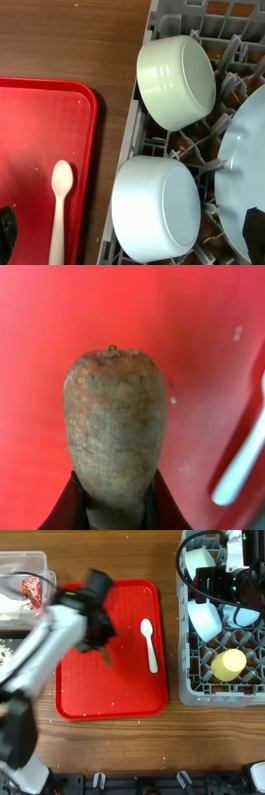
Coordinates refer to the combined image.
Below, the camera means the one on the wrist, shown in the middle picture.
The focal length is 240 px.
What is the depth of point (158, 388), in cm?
7.1
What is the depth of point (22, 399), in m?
0.168
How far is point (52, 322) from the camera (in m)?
0.153
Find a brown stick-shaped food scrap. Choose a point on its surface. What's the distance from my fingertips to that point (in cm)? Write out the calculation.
Where the fingertips would meet: at (115, 483), depth ≈ 9.5 cm
Brown stick-shaped food scrap: at (114, 424), depth ≈ 6.5 cm
Forward = object depth - fingertip depth = 6.5 - 9.5 = -3.0 cm
Right of the fingertips ≈ 0.0 cm
Down from the fingertips ≈ -2.7 cm
Distance = √(forward² + right² + down²) = √((-3.0)² + 0.0² + (-2.7)²) = 4.0 cm
